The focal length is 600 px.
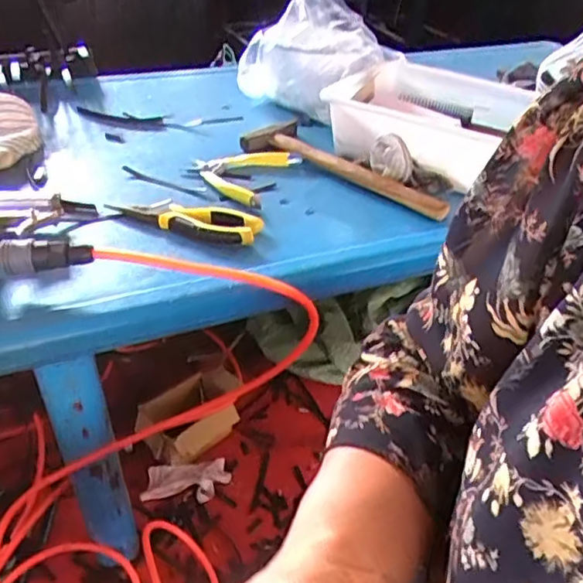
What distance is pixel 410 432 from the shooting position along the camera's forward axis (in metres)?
0.298

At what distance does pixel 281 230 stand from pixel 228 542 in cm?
52.1

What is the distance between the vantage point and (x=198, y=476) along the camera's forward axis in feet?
3.137

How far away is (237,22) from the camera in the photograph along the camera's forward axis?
2.052 metres

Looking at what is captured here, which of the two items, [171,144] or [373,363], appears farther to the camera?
[171,144]

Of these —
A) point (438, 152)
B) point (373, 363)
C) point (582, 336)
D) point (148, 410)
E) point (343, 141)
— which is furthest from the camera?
point (148, 410)

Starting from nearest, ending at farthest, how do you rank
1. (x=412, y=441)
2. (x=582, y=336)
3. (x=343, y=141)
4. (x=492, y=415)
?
(x=582, y=336) < (x=492, y=415) < (x=412, y=441) < (x=343, y=141)

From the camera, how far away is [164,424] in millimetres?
736

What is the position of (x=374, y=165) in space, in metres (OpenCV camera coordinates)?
(0.098, -0.150, 0.716)

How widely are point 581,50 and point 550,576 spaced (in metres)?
0.947

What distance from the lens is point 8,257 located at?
50.7 cm

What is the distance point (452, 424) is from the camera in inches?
12.44

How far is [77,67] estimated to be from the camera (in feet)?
3.064

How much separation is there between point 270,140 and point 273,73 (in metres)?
0.156

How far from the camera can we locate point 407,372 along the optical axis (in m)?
0.331

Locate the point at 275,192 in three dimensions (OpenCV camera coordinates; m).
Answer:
(-0.018, -0.113, 0.690)

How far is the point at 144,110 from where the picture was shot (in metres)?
0.868

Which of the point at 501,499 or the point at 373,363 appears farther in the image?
the point at 373,363

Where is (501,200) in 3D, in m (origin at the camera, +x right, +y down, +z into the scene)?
(0.094, -0.041, 0.272)

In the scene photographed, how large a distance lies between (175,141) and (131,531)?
1.710ft

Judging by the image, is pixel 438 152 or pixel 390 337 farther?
pixel 438 152

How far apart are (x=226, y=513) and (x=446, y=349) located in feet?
2.350

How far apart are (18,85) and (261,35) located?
369 millimetres
